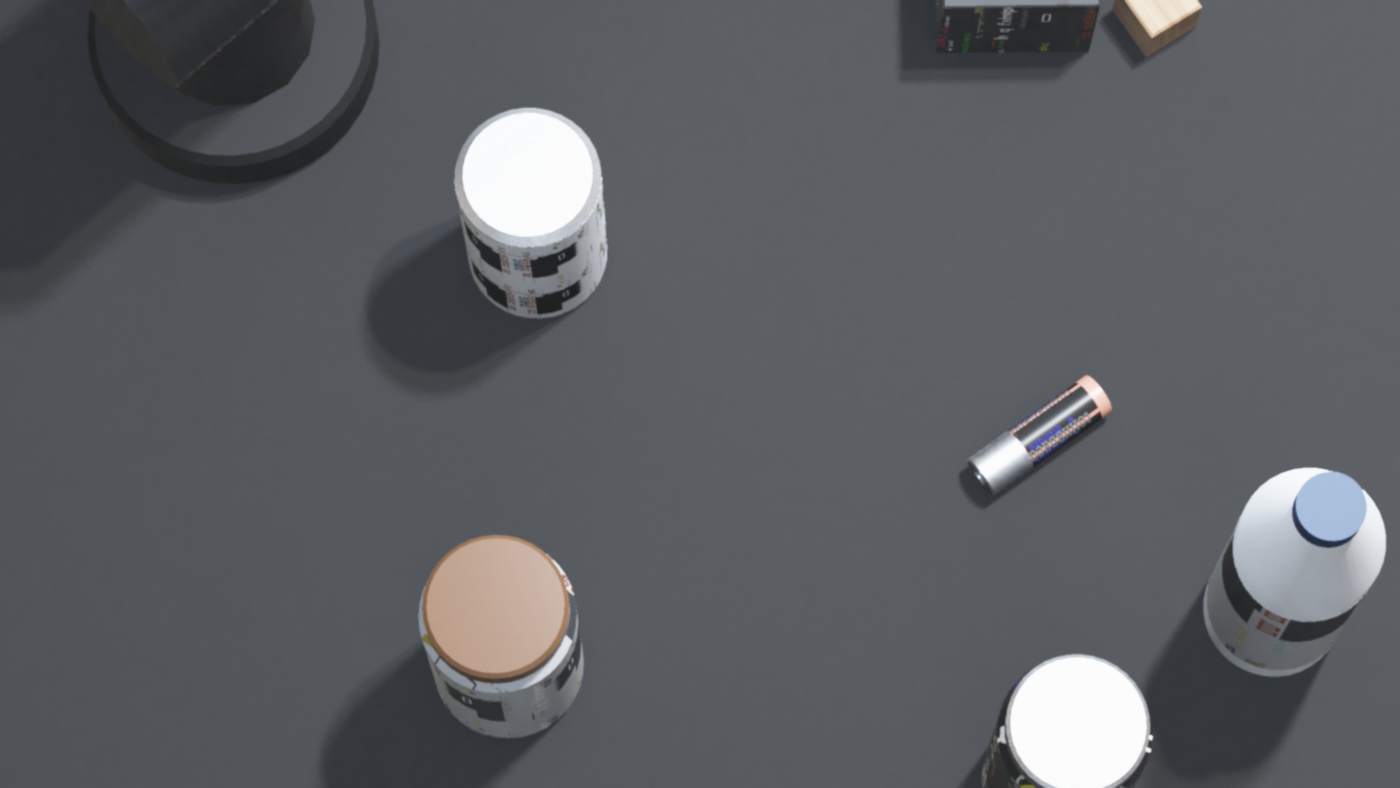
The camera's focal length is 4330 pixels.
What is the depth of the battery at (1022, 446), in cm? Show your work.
True size: about 7.3 cm
Opposite edges: (976, 480), (1102, 390)
Apparent size = sqrt((1102 - 976)^2 + (480 - 390)^2) = 155 px
Distance from the camera = focal length * true size / apparent size = 4330 * 7.3 / 155 = 203.9 cm
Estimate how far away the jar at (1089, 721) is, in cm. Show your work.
True size: about 6.6 cm
Opposite edges: (997, 721), (1150, 721)
Apparent size = 1150 - 997 = 153 px
Distance from the camera = focal length * true size / apparent size = 4330 * 6.6 / 153 = 186.8 cm
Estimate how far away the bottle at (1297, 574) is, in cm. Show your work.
True size: about 6.3 cm
Opposite edges: (1232, 532), (1354, 610)
Apparent size = sqrt((1354 - 1232)^2 + (610 - 532)^2) = 145 px
Distance from the camera = focal length * true size / apparent size = 4330 * 6.3 / 145 = 188.1 cm
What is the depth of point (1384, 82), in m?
2.08
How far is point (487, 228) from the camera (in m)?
1.94
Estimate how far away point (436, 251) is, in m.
2.06
